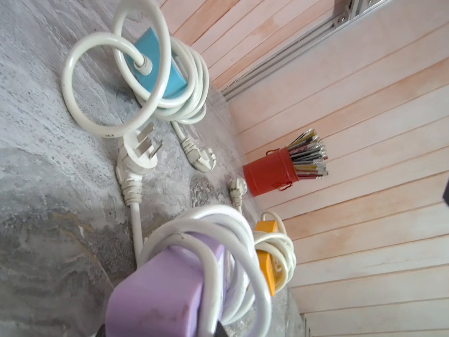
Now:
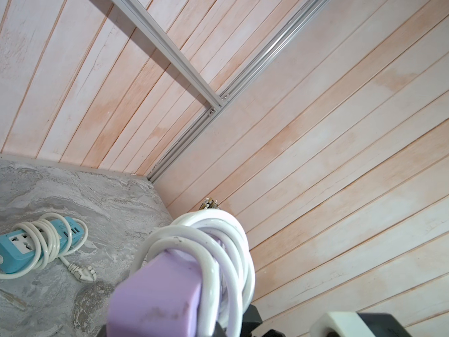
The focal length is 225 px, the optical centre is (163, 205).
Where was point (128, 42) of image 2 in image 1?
out of view
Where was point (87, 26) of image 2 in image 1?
out of view
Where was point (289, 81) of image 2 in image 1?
out of view
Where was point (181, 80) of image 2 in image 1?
out of view
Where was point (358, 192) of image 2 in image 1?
out of view
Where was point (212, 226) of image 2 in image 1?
moved
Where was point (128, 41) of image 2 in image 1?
out of view
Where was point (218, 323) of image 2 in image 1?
on the gripper
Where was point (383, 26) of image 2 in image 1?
out of view
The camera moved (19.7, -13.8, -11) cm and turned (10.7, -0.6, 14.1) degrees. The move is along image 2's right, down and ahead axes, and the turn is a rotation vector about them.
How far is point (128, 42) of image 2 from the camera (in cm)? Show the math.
Match in image 1: out of view, so can't triangulate
Estimated depth ≈ 47.4 cm
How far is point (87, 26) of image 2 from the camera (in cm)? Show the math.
Match in image 1: out of view, so can't triangulate
Estimated depth ≈ 41.0 cm
